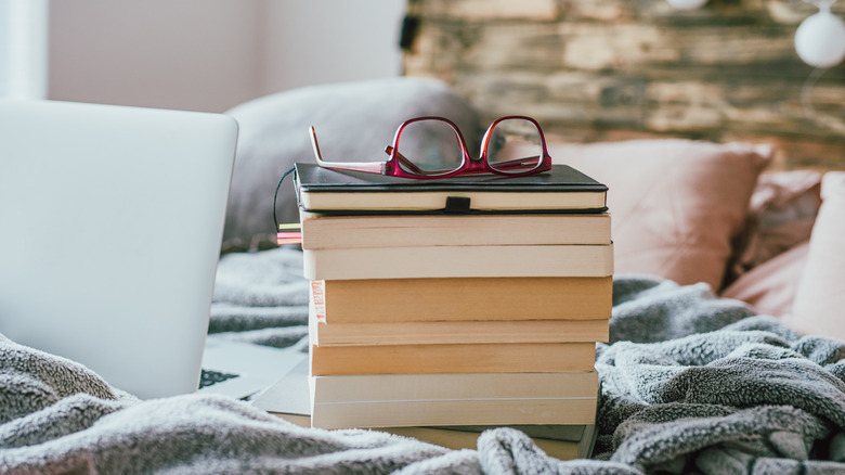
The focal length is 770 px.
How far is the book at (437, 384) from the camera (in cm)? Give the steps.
Endpoints: (310, 390), (599, 384)
Actual span ≈ 24.8 cm
Apparent span = sqrt((599 - 310)^2 + (390 - 384)^2) = 289 px
Depth = focal length * actual span / apparent span = 770 * 24.8 / 289 = 66.1 cm
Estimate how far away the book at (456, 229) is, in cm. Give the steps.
Endpoints: (302, 233), (611, 229)
Actual span ≈ 25.3 cm
Apparent span = sqrt((611 - 302)^2 + (233 - 229)^2) = 309 px
Depth = focal length * actual span / apparent span = 770 * 25.3 / 309 = 63.0 cm
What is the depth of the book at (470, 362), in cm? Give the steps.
Endpoints: (310, 360), (595, 357)
Actual span ≈ 24.4 cm
Apparent span = sqrt((595 - 310)^2 + (360 - 357)^2) = 285 px
Depth = focal length * actual span / apparent span = 770 * 24.4 / 285 = 65.9 cm
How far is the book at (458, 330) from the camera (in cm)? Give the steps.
Endpoints: (310, 330), (609, 335)
Actual span ≈ 25.4 cm
Apparent span = sqrt((609 - 310)^2 + (335 - 330)^2) = 299 px
Depth = focal length * actual span / apparent span = 770 * 25.4 / 299 = 65.4 cm
